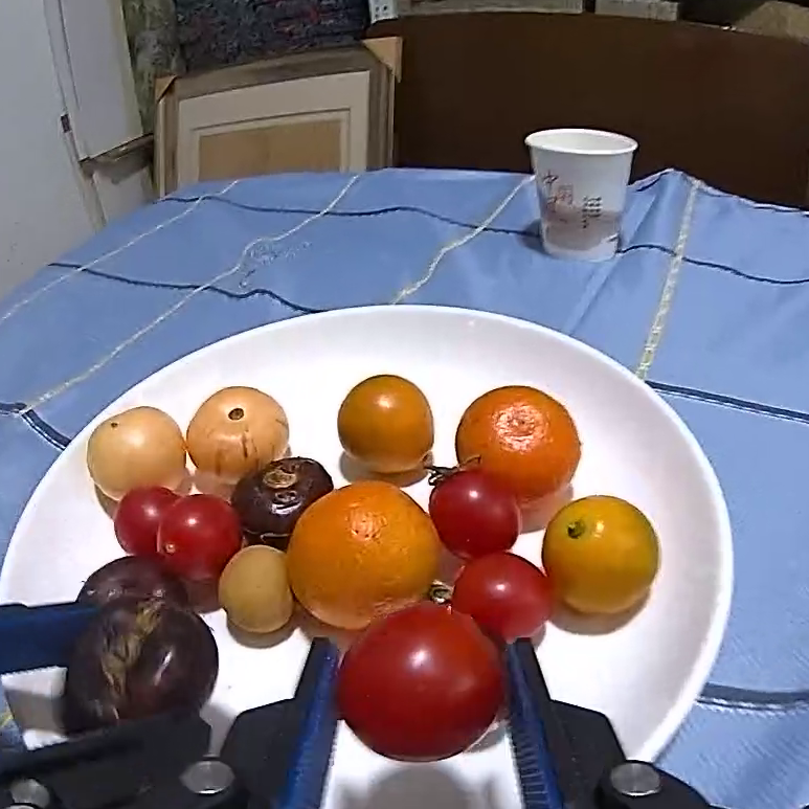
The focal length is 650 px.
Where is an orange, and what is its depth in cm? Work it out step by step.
Position in the image: (365, 548)
Opposite edges: (292, 586), (428, 518)
Size in the image = sqrt((428 - 292)^2 + (586 - 518)^2) = 152 px
Real size: about 4.6 cm
Depth = focal length * real size / size in the image = 650 * 4.6 / 152 = 19.7 cm
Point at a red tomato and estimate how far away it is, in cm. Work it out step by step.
Position in the image: (418, 686)
Opposite edges: (360, 739), (480, 632)
Size in the image = sqrt((480 - 360)^2 + (739 - 632)^2) = 161 px
Real size: about 2.9 cm
Depth = focal length * real size / size in the image = 650 * 2.9 / 161 = 11.7 cm
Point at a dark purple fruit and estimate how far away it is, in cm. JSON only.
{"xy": [144, 657], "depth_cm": 13.6}
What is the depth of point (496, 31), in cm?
100.9
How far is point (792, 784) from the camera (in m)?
0.152
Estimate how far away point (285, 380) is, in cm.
29.4
